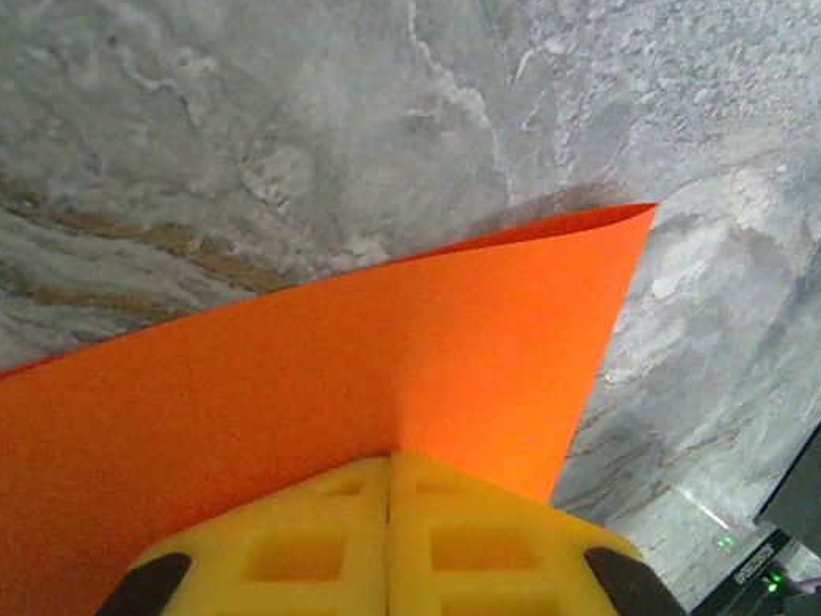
* **pre-approach gripper alignment for the thin bright orange paper sheet near [40, 473]:** 3 cm left and 3 cm up
* **sensor-to-thin bright orange paper sheet near [40, 473] distance:** 6 cm
